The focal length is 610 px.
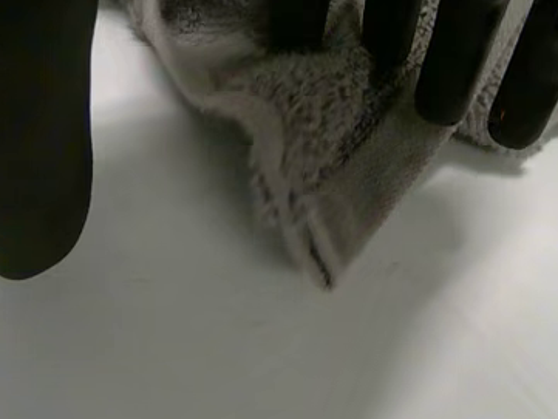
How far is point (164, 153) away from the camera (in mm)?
138

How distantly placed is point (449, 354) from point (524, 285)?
4.4 centimetres

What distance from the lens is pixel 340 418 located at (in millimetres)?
119

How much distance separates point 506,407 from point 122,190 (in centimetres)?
10.0

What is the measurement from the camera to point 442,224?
17.2 centimetres

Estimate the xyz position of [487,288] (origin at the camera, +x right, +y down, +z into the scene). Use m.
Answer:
(0.057, 0.021, 0.163)

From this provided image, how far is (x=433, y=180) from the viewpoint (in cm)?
18.4

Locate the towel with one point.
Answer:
(334,144)

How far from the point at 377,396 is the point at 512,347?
0.048m

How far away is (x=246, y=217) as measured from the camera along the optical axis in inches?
5.40

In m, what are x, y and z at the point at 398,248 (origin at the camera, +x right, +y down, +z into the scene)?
(0.031, 0.010, 0.157)

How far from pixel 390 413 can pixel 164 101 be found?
88mm

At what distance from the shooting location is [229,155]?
0.475 ft

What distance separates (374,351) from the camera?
0.435 ft

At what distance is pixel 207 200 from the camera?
135 mm
